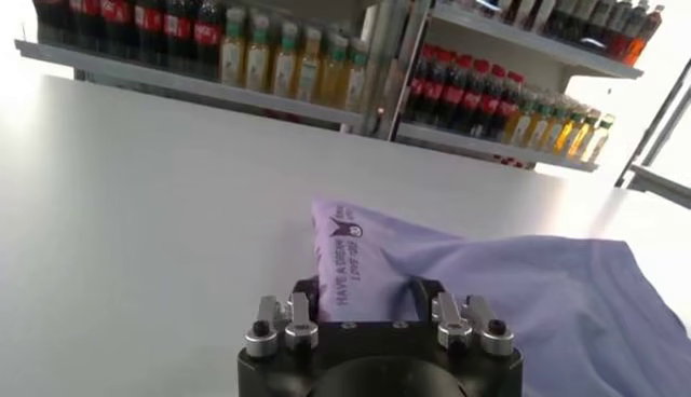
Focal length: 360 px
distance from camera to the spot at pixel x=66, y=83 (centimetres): 45.2
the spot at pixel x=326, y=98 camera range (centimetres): 107.3
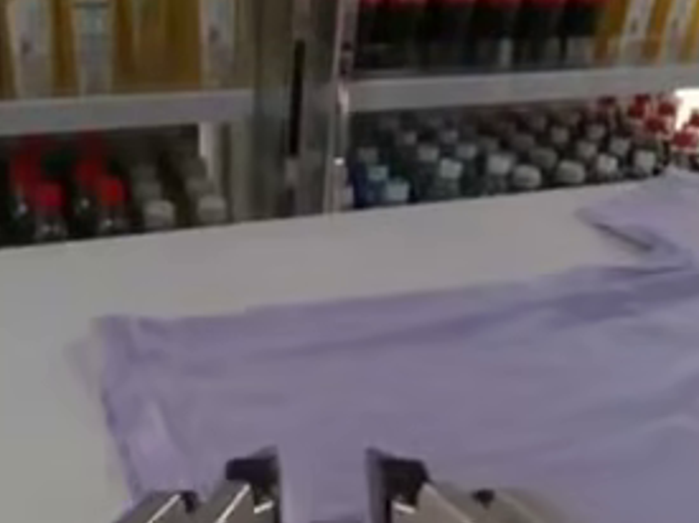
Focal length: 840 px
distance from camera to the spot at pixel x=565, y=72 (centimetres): 118.6
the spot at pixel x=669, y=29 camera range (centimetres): 126.3
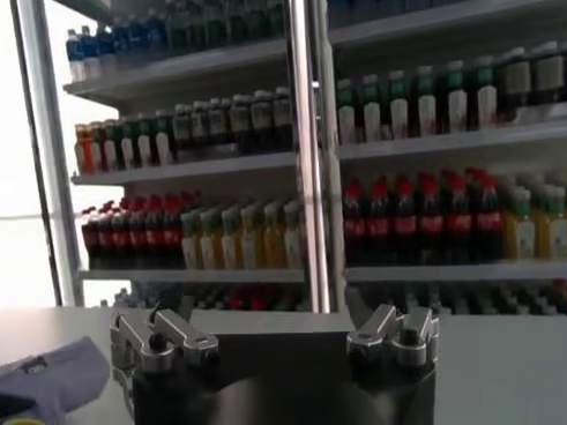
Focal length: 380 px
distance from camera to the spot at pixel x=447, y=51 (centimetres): 129.9
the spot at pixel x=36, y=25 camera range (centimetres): 192.8
